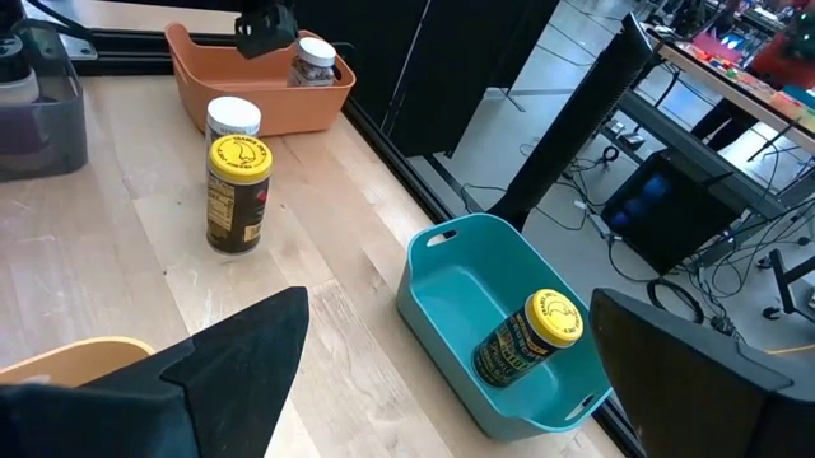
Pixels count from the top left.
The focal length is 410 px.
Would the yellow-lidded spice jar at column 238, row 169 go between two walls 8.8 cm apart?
yes
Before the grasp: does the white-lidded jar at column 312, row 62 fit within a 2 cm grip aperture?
no
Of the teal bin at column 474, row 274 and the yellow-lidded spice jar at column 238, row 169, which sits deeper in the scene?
teal bin
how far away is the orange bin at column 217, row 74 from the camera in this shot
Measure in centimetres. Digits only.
54.1
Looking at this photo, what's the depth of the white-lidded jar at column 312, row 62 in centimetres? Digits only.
49.0
